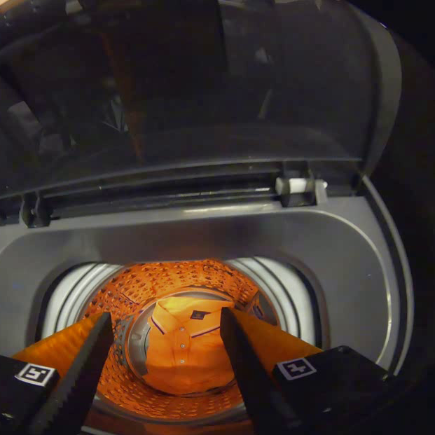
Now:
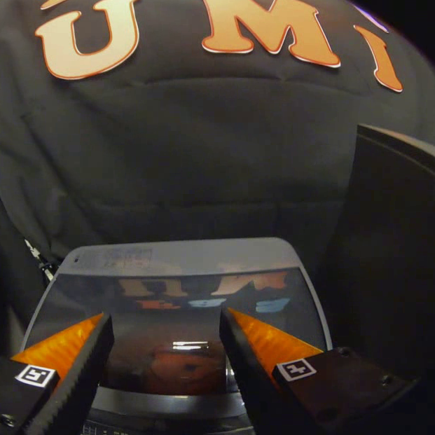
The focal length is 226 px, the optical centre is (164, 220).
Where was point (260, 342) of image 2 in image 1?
on the gripper
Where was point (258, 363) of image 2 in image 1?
on the gripper
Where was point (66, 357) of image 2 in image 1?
on the gripper
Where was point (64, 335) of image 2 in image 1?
on the gripper
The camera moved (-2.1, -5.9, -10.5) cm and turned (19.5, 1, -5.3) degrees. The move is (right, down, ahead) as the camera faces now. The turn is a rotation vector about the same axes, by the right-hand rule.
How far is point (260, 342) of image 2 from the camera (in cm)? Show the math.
In image 1: it moves with the camera, so can't triangulate
Estimated depth ≈ 9.8 cm
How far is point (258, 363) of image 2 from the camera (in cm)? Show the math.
In image 1: it moves with the camera, so can't triangulate
Estimated depth ≈ 7.7 cm
